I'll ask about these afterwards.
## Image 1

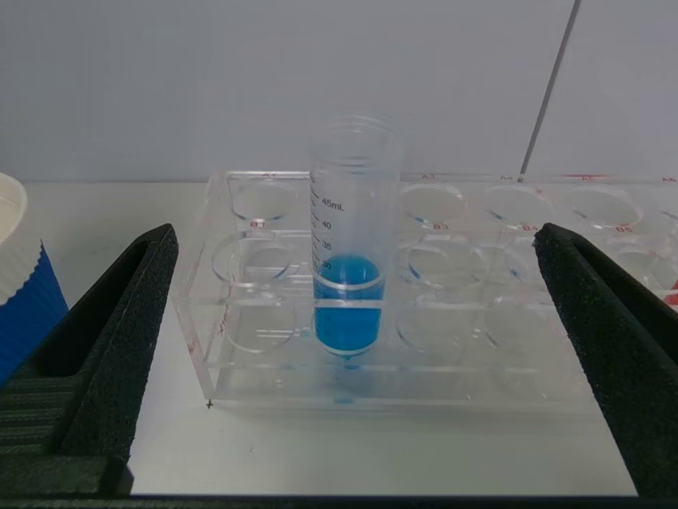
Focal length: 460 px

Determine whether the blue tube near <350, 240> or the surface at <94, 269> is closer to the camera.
blue tube near <350, 240>

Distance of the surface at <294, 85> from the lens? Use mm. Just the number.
286

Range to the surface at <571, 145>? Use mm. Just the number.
318

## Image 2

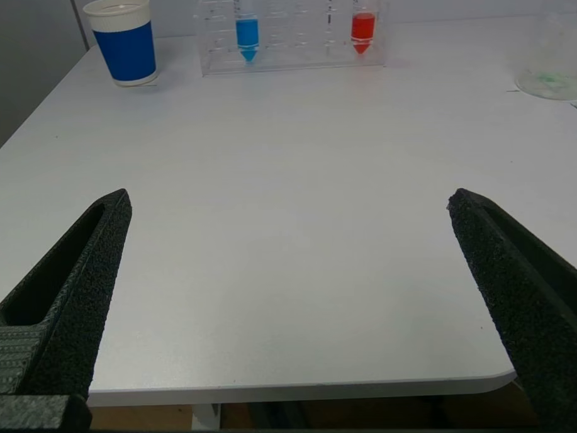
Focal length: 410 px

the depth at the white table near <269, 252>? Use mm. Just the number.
288

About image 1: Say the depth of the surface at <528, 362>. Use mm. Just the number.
229

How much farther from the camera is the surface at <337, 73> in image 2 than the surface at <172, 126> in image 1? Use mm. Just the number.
208

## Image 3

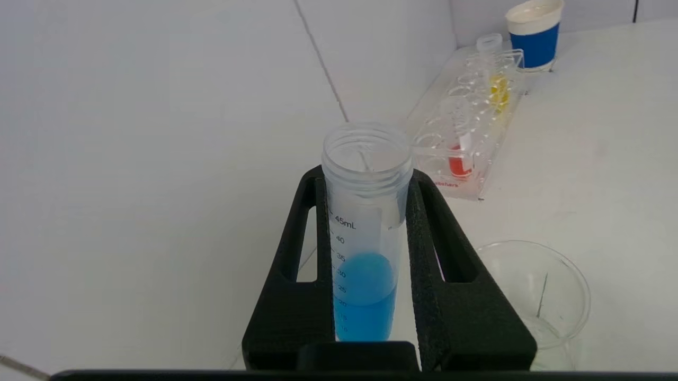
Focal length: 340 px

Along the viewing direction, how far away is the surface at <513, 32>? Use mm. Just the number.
525

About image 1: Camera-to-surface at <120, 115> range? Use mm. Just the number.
301

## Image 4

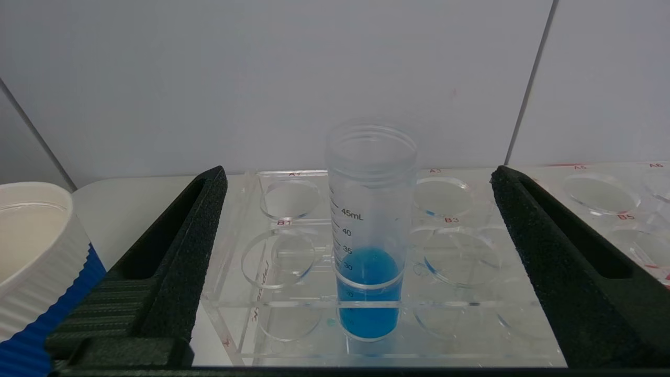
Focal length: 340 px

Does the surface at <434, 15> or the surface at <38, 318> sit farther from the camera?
surface at <434, 15>

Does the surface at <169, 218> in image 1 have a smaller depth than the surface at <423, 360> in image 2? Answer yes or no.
no

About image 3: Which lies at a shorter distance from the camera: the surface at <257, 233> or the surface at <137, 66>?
surface at <137, 66>

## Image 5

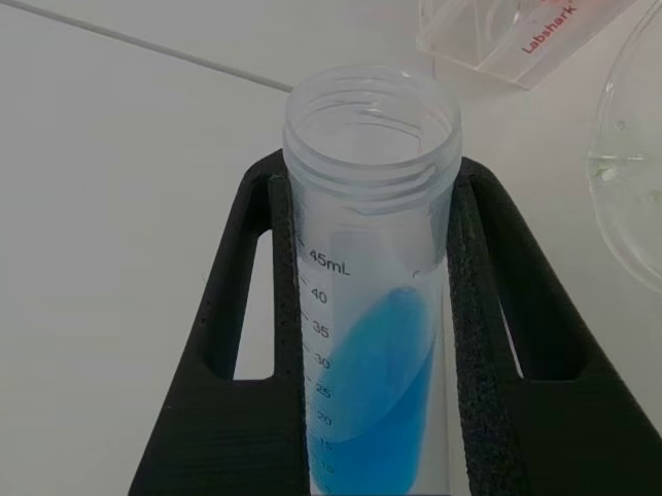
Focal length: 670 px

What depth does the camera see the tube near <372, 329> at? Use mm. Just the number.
131

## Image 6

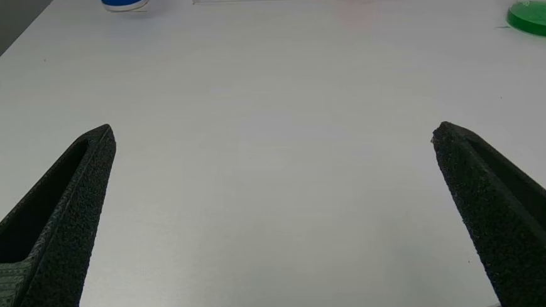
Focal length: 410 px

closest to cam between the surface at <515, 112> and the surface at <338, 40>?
surface at <515, 112>

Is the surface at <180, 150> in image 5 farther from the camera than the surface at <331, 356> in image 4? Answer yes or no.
yes

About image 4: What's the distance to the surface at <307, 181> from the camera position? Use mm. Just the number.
292

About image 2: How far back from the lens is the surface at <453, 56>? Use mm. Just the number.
544

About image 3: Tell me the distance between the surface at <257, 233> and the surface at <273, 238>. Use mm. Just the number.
27

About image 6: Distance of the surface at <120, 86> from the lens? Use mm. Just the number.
376

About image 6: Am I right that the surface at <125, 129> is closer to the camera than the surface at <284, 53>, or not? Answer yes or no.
yes

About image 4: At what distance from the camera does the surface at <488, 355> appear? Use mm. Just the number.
176

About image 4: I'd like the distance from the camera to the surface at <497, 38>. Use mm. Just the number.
229

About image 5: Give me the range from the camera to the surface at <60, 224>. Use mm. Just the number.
318

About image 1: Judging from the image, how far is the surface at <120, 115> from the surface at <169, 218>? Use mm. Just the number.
75

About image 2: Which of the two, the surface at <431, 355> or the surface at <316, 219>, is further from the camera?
surface at <316, 219>

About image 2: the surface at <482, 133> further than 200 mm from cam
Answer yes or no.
yes

